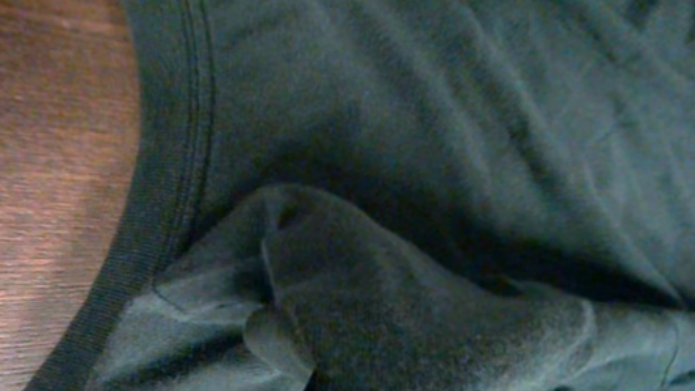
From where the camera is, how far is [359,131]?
6.66 inches

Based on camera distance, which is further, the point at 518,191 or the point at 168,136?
the point at 518,191

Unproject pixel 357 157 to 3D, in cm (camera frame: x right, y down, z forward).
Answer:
(0.4, -1.5, 17.0)

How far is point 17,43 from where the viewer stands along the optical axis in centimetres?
13.5

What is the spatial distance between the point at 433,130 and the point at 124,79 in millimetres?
115

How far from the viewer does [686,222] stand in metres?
0.221

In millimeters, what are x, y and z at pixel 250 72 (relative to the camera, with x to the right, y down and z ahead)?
(-35, -45, 156)

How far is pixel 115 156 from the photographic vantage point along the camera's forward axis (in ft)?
0.476

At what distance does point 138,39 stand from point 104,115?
0.091 feet

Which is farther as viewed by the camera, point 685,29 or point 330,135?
point 685,29

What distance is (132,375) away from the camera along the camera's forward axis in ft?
0.492

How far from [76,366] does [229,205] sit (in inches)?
2.92

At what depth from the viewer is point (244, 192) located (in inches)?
6.26

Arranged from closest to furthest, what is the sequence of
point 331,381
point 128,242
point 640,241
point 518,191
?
point 331,381, point 128,242, point 518,191, point 640,241

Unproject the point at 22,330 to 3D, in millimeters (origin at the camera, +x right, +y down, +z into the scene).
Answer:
(-106, 44, 140)

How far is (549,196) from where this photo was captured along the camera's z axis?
0.637ft

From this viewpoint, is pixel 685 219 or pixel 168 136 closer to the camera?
pixel 168 136

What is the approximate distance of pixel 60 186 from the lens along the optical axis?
14.1cm

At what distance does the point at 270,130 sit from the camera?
0.160m

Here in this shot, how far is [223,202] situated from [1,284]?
0.073 meters

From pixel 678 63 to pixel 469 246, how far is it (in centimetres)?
14.5

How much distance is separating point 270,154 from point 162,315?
69 millimetres

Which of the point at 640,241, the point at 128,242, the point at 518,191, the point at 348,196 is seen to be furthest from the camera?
the point at 640,241
